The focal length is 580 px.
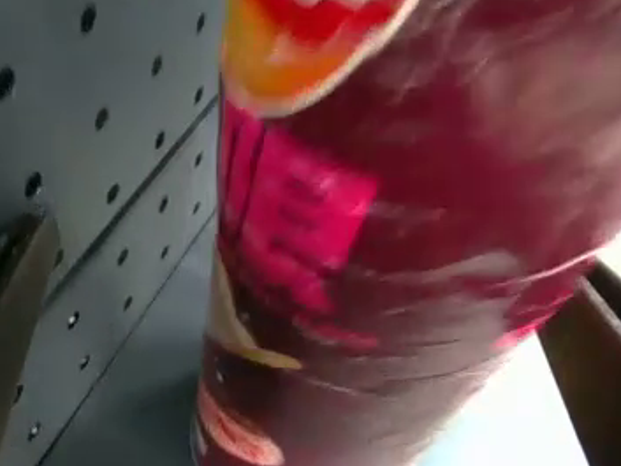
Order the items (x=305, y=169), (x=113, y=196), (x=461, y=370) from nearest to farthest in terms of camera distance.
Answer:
(x=305, y=169)
(x=461, y=370)
(x=113, y=196)

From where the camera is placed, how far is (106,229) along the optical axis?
5.87 inches

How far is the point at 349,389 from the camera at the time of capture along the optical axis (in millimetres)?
91

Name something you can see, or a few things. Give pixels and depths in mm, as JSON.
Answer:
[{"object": "can", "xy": [412, 238], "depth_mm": 70}]

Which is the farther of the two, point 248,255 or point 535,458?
point 535,458

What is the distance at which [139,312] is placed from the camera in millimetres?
191

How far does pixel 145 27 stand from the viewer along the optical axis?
134 millimetres

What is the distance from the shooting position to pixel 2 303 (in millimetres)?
90

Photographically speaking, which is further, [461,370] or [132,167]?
[132,167]

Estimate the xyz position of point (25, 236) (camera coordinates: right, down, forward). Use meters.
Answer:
(-0.056, 0.001, 0.107)

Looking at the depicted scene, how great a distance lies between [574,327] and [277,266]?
58 mm

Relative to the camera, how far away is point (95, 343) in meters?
0.17

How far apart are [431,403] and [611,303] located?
3.6 cm

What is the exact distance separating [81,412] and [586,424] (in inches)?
5.34

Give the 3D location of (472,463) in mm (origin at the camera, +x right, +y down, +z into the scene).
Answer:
(46, 67, 170)

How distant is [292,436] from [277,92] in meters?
0.07

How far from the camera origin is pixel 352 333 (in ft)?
0.27

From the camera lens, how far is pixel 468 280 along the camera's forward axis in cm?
7.4
